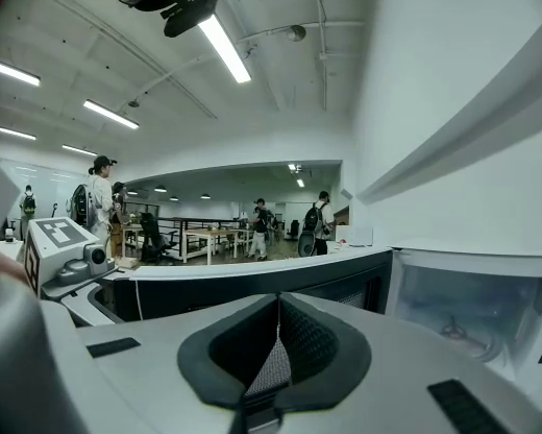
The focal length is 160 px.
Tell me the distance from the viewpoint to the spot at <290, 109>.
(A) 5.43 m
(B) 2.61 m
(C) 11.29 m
(B) 2.61 m
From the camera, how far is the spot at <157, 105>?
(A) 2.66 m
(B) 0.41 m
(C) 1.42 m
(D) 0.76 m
(A) 2.66 m
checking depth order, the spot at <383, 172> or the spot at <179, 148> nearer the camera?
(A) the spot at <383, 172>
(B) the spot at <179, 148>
(A) the spot at <383, 172>
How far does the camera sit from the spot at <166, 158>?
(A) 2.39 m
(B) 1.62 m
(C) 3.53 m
(C) 3.53 m
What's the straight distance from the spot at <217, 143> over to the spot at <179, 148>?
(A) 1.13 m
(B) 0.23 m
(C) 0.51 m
(A) 1.13 m
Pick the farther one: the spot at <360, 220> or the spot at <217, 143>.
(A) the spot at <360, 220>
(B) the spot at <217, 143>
(B) the spot at <217, 143>
